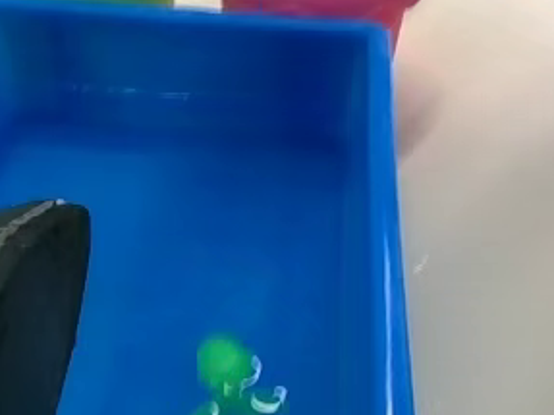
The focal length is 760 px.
Query: Of the point at (255, 300) and the point at (375, 203), which is a longer way from the camera?
Result: The more distant is the point at (255, 300).
Query: Of the point at (497, 110) and the point at (336, 114), which is a longer way from the camera?
Result: The more distant is the point at (497, 110).
Query: Of the point at (466, 157) and the point at (429, 269), which is a longer way from the camera?
Result: The more distant is the point at (466, 157).
